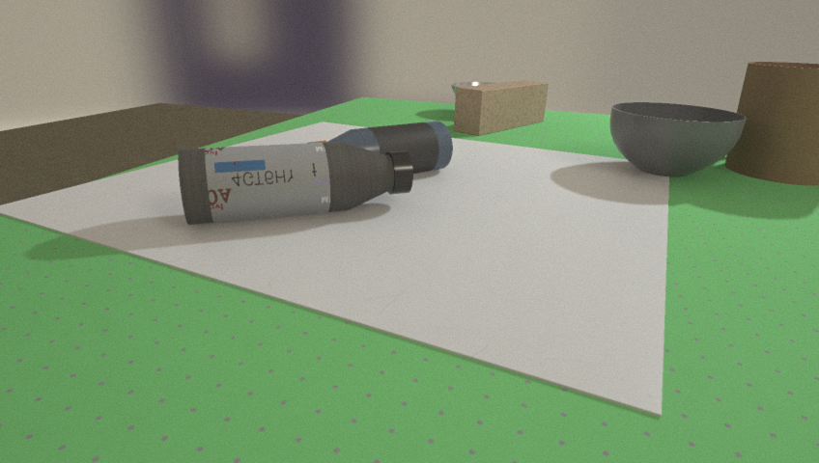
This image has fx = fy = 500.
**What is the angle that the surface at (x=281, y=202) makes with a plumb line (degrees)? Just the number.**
18

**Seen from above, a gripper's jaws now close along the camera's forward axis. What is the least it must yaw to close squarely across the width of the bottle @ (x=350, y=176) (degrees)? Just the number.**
19

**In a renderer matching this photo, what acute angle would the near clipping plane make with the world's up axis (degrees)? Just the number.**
23

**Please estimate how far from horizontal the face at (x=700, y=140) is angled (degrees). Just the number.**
81

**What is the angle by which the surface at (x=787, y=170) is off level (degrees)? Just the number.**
88

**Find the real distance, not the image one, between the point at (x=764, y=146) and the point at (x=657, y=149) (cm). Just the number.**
11.1

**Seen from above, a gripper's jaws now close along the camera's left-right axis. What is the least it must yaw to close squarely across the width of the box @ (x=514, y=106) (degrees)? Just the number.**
43

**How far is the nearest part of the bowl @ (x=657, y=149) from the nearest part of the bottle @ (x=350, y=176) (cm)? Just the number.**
21.1

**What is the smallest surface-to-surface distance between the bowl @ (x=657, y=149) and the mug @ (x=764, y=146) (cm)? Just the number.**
1.6

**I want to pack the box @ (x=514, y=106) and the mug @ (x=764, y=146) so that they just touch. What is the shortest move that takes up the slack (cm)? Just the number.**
23.7

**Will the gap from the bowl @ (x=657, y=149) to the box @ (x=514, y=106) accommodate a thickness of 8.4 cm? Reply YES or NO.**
YES

